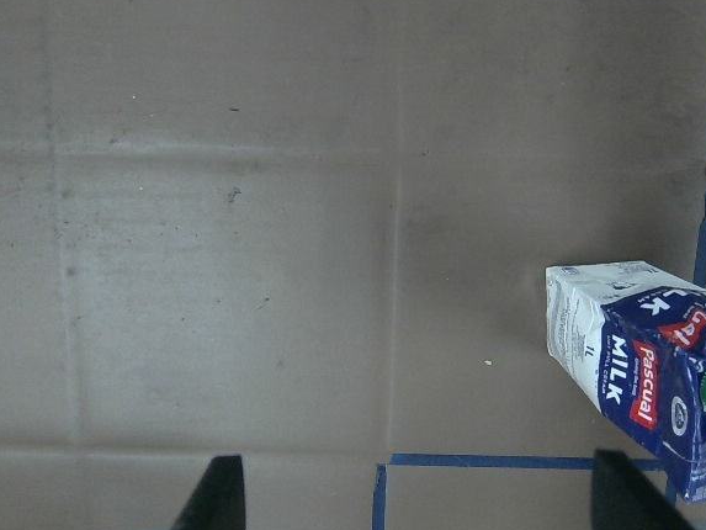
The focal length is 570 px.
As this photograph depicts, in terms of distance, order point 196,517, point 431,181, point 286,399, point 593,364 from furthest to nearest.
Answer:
point 286,399
point 431,181
point 593,364
point 196,517

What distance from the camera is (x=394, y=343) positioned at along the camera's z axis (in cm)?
44.0

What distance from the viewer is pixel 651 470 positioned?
0.453 m

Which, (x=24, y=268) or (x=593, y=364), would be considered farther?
(x=24, y=268)

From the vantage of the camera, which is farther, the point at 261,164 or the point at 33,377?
the point at 33,377

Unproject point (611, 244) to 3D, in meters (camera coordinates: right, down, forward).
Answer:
(0.193, -0.015, 0.421)

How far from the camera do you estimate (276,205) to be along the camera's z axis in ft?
1.389

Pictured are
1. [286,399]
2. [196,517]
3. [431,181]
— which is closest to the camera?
[196,517]

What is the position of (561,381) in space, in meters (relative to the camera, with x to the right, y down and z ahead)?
(0.162, 0.091, 0.442)

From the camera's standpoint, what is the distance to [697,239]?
418mm

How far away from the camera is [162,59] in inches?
16.04

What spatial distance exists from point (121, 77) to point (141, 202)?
0.294 feet

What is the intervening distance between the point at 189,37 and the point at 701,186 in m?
0.385

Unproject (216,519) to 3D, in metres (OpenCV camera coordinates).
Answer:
(-0.029, 0.054, 0.123)

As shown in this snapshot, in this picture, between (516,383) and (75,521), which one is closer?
(516,383)

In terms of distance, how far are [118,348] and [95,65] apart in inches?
8.21

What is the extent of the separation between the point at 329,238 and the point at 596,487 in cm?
30.6

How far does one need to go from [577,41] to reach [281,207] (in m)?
0.241

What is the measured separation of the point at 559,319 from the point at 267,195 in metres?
0.226

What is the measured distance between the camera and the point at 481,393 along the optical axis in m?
0.445

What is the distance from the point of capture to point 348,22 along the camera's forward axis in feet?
1.309

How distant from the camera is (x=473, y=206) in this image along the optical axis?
1.375 ft

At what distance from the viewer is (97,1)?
0.402 m
